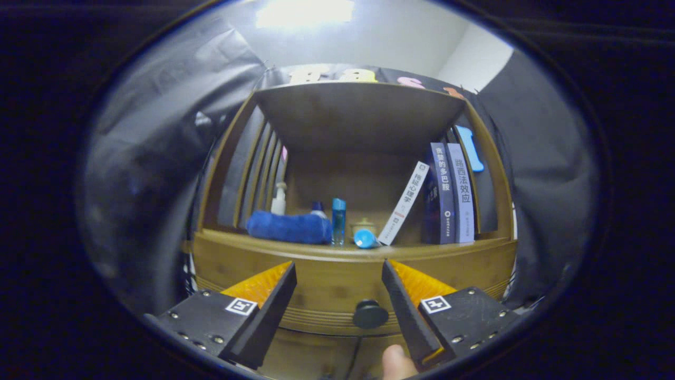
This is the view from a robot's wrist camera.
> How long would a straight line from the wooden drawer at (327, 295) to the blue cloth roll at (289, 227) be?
A string stretched from the wooden drawer at (327, 295) to the blue cloth roll at (289, 227) would measure 173 mm.
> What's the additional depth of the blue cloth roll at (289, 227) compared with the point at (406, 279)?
The depth of the blue cloth roll at (289, 227) exceeds that of the point at (406, 279) by 194 mm.
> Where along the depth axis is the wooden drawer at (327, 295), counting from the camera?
From where the picture was taken, the wooden drawer at (327, 295) is about 168 mm away.
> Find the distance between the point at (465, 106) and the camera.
The camera is separated from the point at (465, 106) by 302 mm.
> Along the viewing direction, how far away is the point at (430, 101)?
The camera is separated from the point at (430, 101) by 327 mm.
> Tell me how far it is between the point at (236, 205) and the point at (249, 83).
A straight line from the point at (236, 205) to the point at (249, 83) would be 1011 mm long.
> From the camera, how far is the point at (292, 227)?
The point at (292, 227) lies at roughly 311 mm from the camera.
